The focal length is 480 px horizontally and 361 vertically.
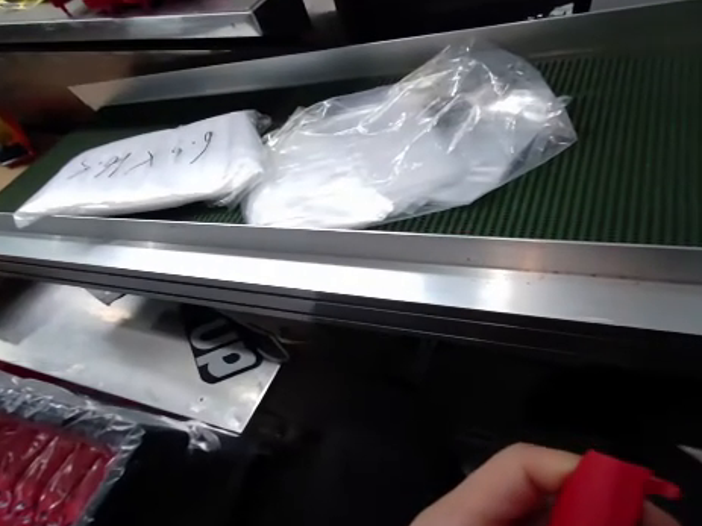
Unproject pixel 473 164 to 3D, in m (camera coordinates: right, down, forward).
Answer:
(0.096, -0.102, 0.371)

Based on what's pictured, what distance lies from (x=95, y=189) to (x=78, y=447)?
0.368 meters

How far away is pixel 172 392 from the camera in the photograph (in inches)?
24.09

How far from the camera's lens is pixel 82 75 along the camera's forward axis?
2.534 ft

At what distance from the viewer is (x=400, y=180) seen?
14.26 inches

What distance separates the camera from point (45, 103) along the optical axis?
2.821 ft

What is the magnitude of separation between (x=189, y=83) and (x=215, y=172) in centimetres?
30.8

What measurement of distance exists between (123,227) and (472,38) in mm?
357

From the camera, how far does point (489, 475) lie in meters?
0.149

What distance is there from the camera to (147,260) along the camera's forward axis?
440 mm

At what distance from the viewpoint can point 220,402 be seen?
585mm

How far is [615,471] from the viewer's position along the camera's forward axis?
129 millimetres

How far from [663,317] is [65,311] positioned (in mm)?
779

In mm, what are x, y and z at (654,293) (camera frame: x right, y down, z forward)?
(160, 21, 247)

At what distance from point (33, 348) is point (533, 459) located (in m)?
0.764

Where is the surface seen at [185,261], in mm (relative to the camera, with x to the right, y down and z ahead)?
(-143, -2, 426)

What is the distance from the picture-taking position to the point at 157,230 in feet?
1.325
